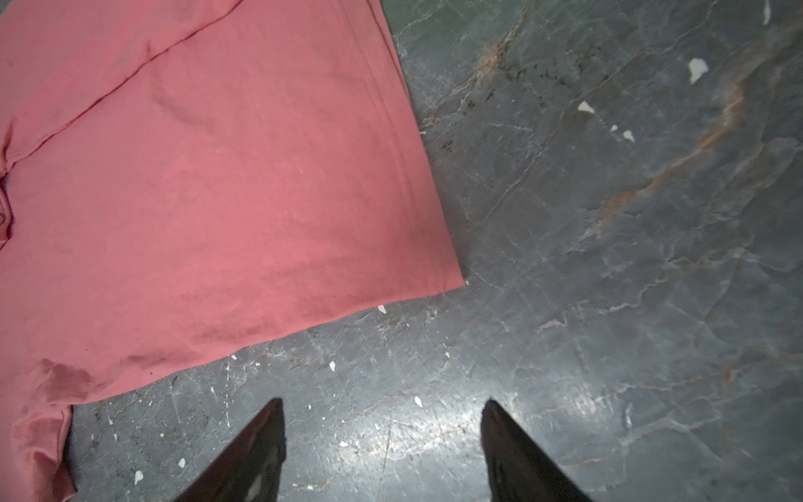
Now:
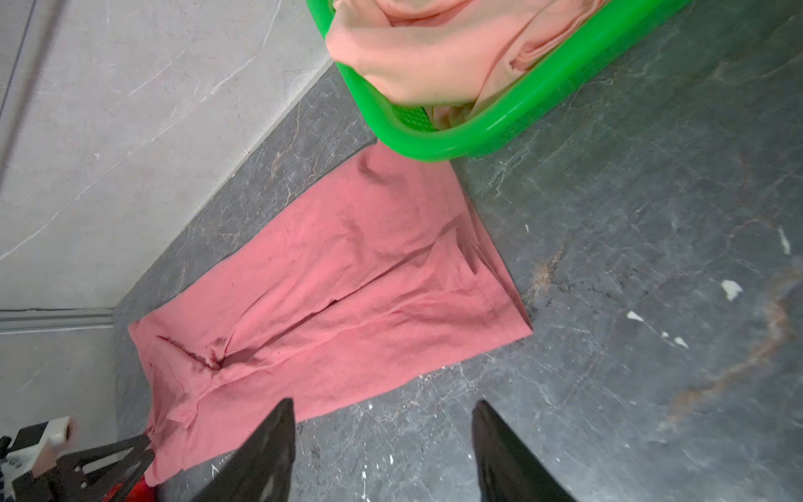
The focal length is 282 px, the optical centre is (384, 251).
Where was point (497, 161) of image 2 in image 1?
out of view
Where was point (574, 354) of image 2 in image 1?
[507, 159]
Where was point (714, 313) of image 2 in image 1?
[672, 99]
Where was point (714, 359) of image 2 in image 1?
[658, 153]
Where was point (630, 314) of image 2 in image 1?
[582, 105]
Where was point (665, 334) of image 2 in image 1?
[614, 127]
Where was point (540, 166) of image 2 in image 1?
out of view
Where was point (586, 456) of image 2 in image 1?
[498, 275]
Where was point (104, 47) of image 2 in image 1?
out of view
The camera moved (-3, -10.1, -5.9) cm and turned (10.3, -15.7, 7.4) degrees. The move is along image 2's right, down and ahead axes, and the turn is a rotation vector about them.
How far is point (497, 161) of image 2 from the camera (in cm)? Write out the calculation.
Same point in image 1: out of view, so can't triangulate
Estimated depth ≈ 24.3 cm
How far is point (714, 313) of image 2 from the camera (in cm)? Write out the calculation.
Same point in image 1: (672, 99)
Lens distortion: small, but non-square pixels can throw off triangulation
Estimated depth ≈ 16.5 cm
